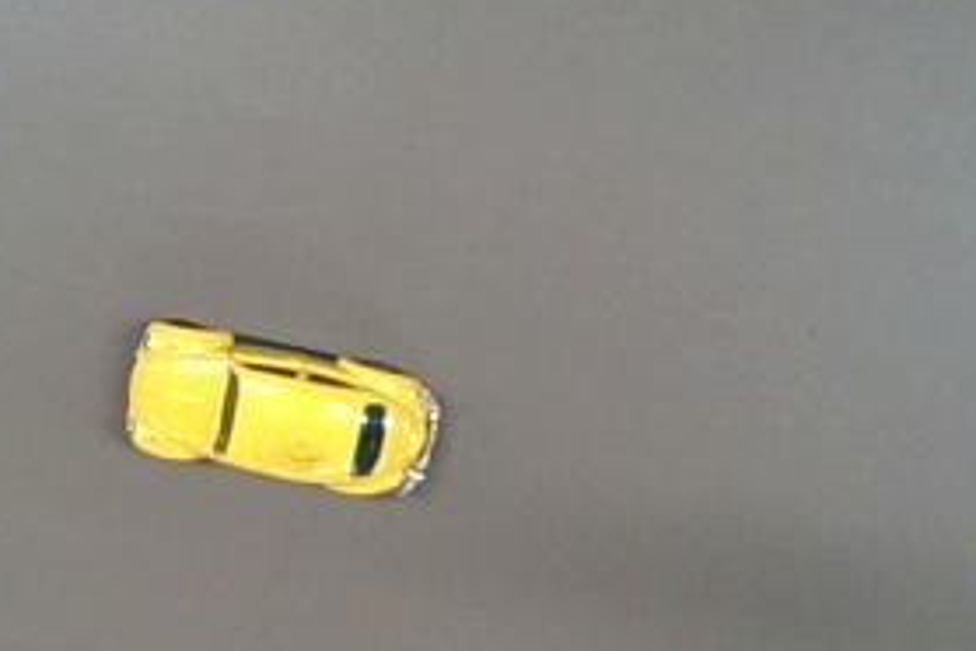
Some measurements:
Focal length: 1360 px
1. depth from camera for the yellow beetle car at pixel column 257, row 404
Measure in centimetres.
46.0 cm.
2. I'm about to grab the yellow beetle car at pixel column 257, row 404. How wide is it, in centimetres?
4.4 cm.
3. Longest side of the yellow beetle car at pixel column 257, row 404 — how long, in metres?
0.107 m.
